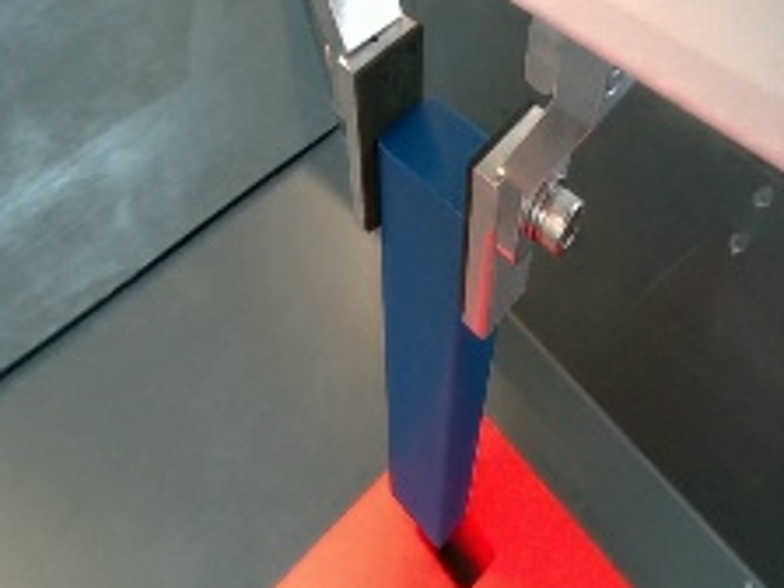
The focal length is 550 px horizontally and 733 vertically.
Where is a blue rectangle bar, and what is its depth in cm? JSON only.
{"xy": [435, 372], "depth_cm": 16.6}
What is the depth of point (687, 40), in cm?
6.5
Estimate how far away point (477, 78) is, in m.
0.365
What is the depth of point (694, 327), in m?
0.286
